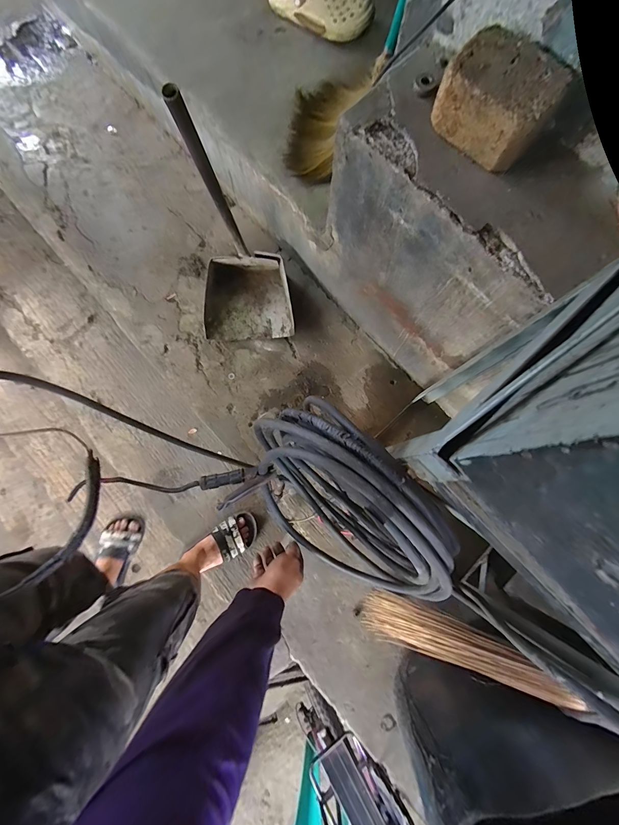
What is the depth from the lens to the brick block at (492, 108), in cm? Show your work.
Opposite edges: (537, 43), (456, 149)
Physical span across the view ≈ 18.8 cm
Span in the image = √((537 − 456)² + (149 − 43)²) = 133 px
Focal length ≈ 330 px
Depth = focal length × physical span / span in the image = 330 × 18.8 / 133 = 46.6 cm
